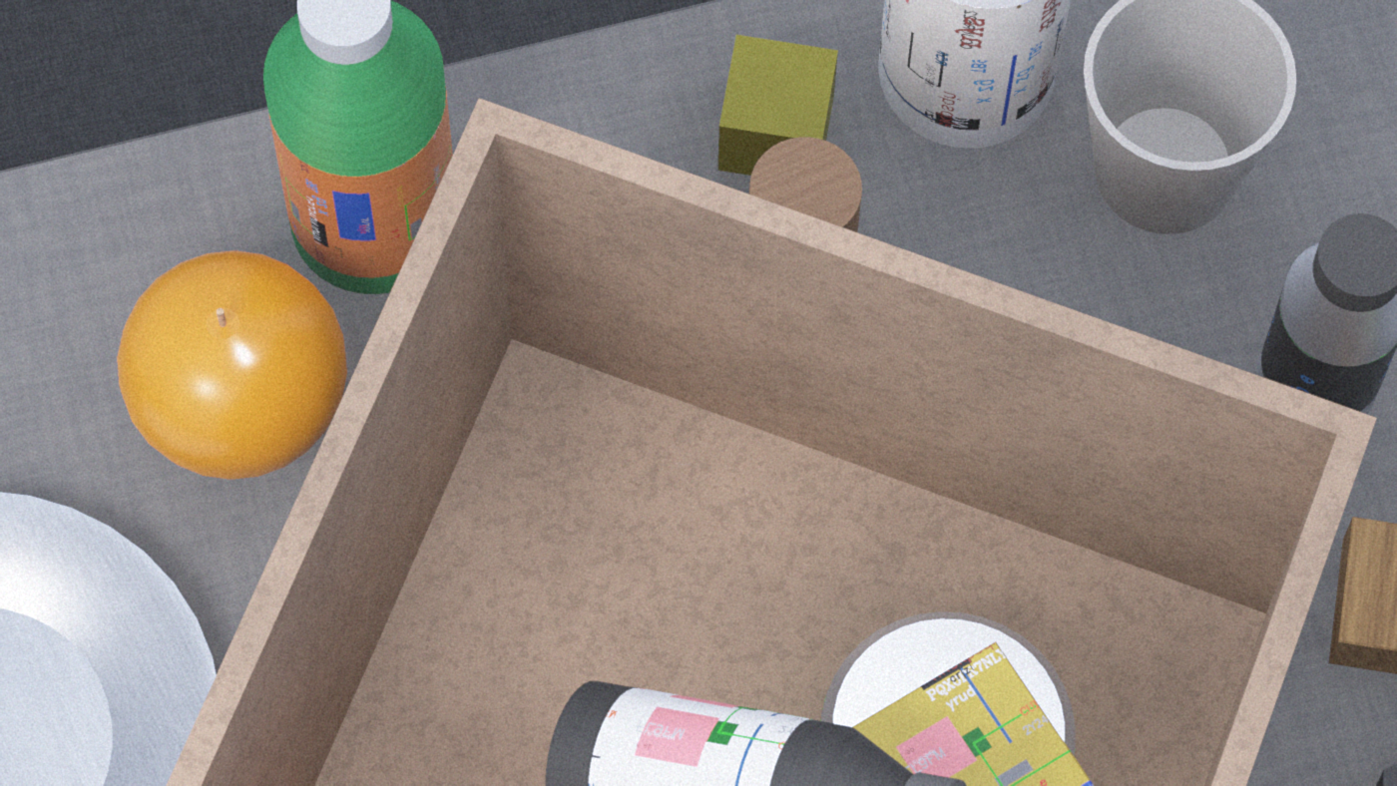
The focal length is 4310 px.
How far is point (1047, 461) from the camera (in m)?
1.438
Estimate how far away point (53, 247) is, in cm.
153.7
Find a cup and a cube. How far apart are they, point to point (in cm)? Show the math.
Cup: pixel (1182, 106), depth: about 155.5 cm
Cube: pixel (773, 99), depth: about 152.1 cm
Difference across the image: about 14.8 cm
Depth difference = 155.5 - 152.1 = 3.4 cm
Straight-line distance = sqrt(difference across the image^2 + depth difference^2) = sqrt(14.8^2 + 3.4^2) = 15.2 cm
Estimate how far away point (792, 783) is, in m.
1.289
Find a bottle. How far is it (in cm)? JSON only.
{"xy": [1337, 315], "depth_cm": 143.3}
